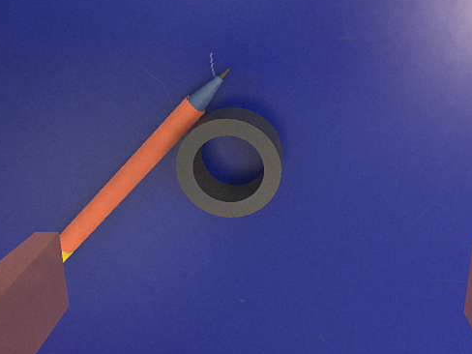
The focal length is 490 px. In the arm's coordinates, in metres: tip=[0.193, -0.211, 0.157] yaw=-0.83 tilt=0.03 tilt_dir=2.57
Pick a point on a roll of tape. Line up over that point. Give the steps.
Roll of tape: at (216, 190)
Spot straight below the gripper: (287, 127)
Offset right in the picture ≈ -0.033 m
Offset up in the picture ≈ -0.029 m
Picture right, in the arm's axes = (cos(yaw), sin(yaw)) = (cos(-0.83), sin(-0.83)) = (0.675, -0.738)
Picture up, in the arm's axes = (-sin(yaw), cos(yaw)) = (0.738, 0.675)
Move = offset right × picture right + offset up × picture up = -0.033 × (0.675, -0.738) + (-0.029) × (0.738, 0.675) = (-0.044, 0.005) m
New position = tip + move = (0.193, -0.211) + (-0.044, 0.005) = (0.149, -0.206) m
Distance to move = √((-0.044)² + 0.005²) = 0.044 m
Lined up before the move (within 0.02 m)? 0.044 ≥ 0.02, so no
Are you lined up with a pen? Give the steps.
Pen: at (138, 165)
Spot straight below the gripper: (287, 127)
Offset right in the picture ≈ -0.069 m
Offset up in the picture ≈ -0.017 m
Picture right, in the arm's axes = (cos(yaw), sin(yaw)) = (cos(-0.83), sin(-0.83)) = (0.675, -0.738)
Picture up, in the arm's axes = (-sin(yaw), cos(yaw)) = (0.738, 0.675)
Move = offset right × picture right + offset up × picture up = -0.069 × (0.675, -0.738) + (-0.017) × (0.738, 0.675) = (-0.059, 0.039) m
New position = tip + move = (0.193, -0.211) + (-0.059, 0.039) = (0.134, -0.172) m
Distance to move = √((-0.059)² + 0.039²) = 0.071 m
Lined up (within 0.02 m)? 0.071 ≥ 0.02, so no
